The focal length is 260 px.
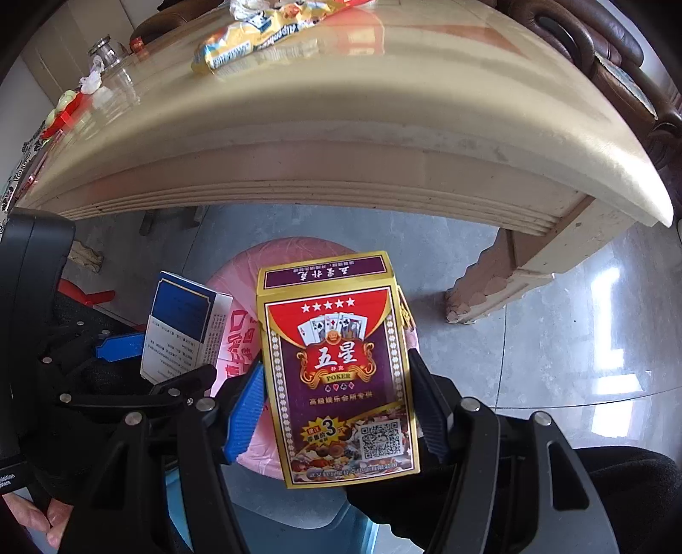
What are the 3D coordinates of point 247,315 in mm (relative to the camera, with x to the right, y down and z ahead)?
(-129, 39, 358)

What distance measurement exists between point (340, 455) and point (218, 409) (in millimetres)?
52

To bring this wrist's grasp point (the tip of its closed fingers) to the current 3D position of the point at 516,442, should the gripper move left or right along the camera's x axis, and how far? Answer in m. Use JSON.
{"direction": "right", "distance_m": 0.055}

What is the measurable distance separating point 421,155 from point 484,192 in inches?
2.26

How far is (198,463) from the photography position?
0.047 metres

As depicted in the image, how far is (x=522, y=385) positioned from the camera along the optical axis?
17.15 inches

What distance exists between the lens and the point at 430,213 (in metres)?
0.185

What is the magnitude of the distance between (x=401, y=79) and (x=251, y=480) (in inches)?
25.39

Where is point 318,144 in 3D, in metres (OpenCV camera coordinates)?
(-0.010, -0.074, 0.121)

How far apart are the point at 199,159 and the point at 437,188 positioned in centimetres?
15.5

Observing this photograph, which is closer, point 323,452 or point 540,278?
point 323,452

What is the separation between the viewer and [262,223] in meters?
0.624

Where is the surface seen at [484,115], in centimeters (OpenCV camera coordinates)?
(6.3, -7.4, 8.1)

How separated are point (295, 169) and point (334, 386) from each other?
0.386 feet

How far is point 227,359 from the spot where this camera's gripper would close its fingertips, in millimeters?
250

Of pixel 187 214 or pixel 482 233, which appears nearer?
pixel 482 233

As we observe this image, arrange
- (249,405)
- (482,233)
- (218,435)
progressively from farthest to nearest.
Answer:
(482,233) → (249,405) → (218,435)

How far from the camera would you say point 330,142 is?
118mm

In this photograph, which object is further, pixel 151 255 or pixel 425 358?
pixel 151 255

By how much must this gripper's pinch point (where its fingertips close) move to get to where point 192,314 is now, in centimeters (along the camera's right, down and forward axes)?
(-9.6, -1.9, 2.2)

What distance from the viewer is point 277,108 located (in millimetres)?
98

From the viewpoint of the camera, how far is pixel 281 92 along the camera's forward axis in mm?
92

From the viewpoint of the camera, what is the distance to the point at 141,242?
0.668 meters

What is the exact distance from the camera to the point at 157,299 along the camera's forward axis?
0.518 feet

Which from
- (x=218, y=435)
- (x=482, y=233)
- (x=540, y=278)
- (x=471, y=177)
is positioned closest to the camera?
(x=218, y=435)

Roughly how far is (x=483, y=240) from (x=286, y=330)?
0.589m

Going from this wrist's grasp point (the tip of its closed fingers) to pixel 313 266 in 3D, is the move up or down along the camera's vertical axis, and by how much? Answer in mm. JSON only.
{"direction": "up", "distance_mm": 45}
